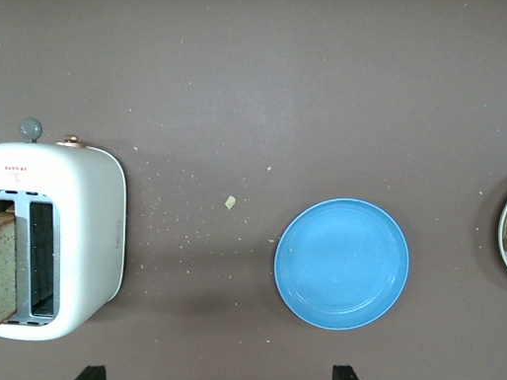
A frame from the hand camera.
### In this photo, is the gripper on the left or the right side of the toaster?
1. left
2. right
2

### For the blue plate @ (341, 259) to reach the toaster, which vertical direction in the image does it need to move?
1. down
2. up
2

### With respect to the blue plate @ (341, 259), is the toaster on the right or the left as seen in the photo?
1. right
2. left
2

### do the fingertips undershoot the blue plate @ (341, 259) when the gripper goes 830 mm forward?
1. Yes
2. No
2

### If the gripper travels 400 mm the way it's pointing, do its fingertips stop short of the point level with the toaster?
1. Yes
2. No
2

